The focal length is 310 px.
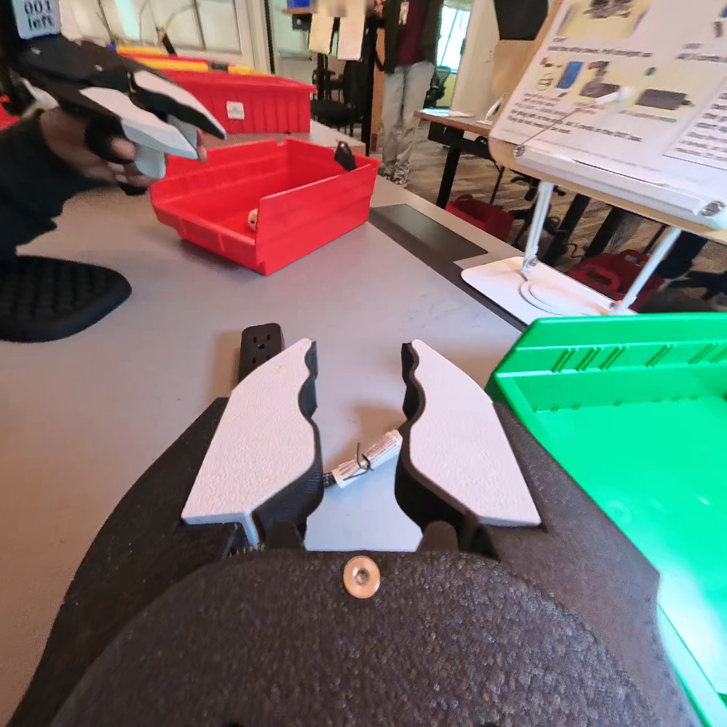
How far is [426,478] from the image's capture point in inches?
2.74

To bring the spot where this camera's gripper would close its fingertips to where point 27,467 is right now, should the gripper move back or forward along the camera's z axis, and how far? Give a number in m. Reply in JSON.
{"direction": "forward", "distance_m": 0.073}

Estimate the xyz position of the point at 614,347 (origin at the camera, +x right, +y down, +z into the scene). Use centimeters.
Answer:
(20.1, -1.3, 24.4)

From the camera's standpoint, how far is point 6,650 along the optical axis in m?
0.154

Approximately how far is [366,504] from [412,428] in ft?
0.521

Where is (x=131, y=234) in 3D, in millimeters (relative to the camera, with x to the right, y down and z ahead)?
(-363, -203, 479)

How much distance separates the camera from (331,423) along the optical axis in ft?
0.867

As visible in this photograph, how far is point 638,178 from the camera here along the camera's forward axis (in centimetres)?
28.3

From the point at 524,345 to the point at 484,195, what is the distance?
12.103 feet

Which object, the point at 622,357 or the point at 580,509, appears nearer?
the point at 580,509

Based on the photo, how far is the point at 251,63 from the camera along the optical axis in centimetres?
491.1

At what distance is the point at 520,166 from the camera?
0.367m

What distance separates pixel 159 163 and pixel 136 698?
0.376m

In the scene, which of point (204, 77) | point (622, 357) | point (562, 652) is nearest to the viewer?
point (562, 652)

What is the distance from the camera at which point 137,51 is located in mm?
1234

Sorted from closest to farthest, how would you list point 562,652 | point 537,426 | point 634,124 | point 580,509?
point 562,652 < point 580,509 < point 537,426 < point 634,124

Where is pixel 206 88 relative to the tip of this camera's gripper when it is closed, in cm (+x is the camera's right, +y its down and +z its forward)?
(-36.6, -63.2, 56.7)

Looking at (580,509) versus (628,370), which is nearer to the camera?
(580,509)

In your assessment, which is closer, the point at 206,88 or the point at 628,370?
the point at 628,370

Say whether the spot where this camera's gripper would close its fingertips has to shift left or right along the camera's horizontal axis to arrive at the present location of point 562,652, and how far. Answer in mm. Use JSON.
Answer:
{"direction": "right", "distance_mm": 28}

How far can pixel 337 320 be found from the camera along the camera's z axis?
0.367m

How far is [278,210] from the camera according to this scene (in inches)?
14.65

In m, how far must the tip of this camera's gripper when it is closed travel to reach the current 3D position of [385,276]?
0.327

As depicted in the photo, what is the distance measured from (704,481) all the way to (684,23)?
0.387 meters

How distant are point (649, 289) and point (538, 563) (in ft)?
6.780

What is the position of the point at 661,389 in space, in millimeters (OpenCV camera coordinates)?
(288, 25, 294)

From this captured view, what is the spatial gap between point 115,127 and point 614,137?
45.6 centimetres
